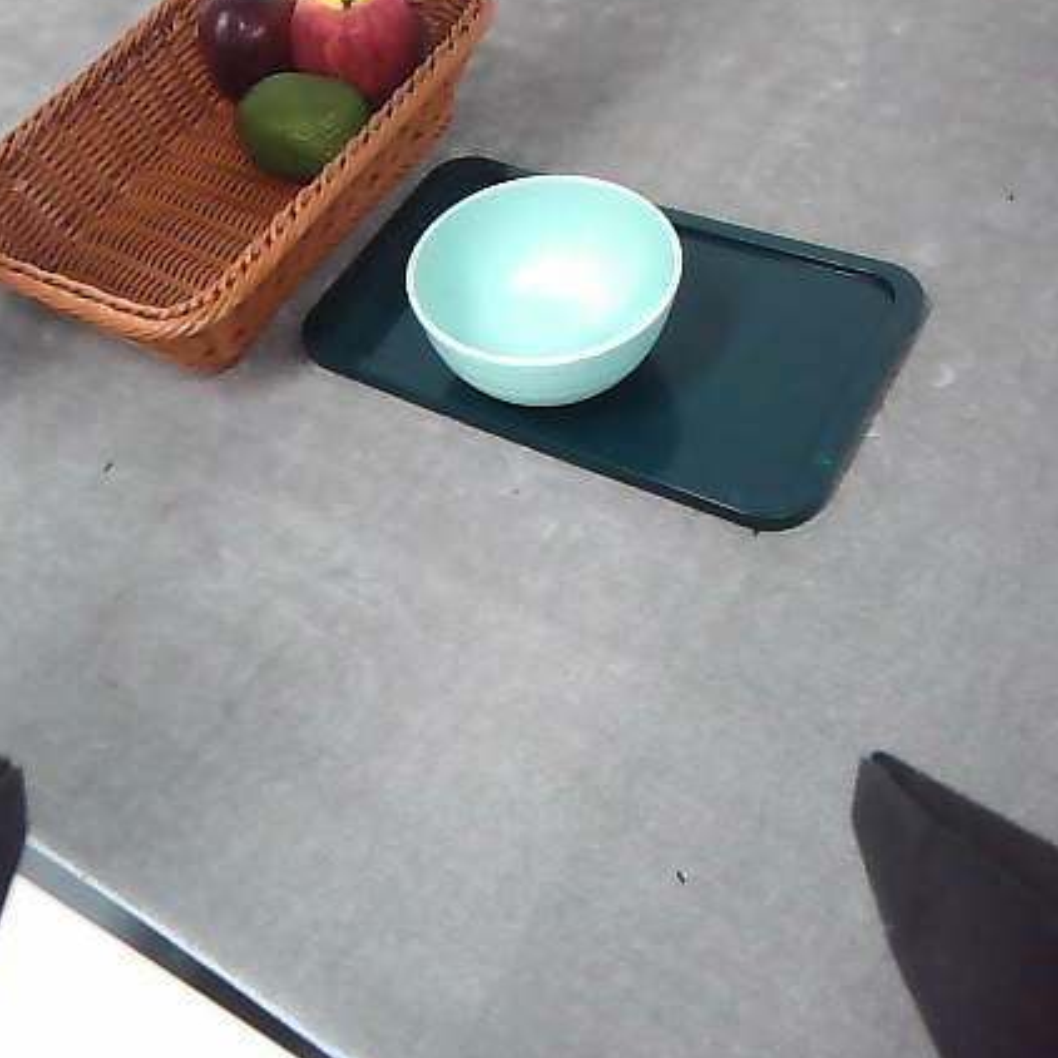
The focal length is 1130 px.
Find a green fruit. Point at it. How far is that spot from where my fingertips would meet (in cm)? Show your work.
Where the fingertips would meet: pixel (448, 792), depth ≈ 12.3 cm
Green fruit: pixel (299, 121), depth ≈ 58.6 cm
Forward = object depth - fingertip depth = 58.6 - 12.3 = 46.3 cm
Right of the fingertips ≈ -7.3 cm
Down from the fingertips ≈ -23.6 cm
Distance = sqrt(forward^2 + right^2 + down^2) = sqrt(46.3^2 + (-7.3)^2 + (-23.6)^2) = 52.5 cm
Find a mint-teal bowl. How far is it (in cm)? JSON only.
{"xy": [545, 284], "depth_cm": 54.7}
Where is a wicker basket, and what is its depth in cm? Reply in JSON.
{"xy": [126, 211], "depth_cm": 63.6}
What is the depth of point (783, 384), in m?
0.507
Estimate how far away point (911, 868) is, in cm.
10.9
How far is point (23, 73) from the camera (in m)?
0.753
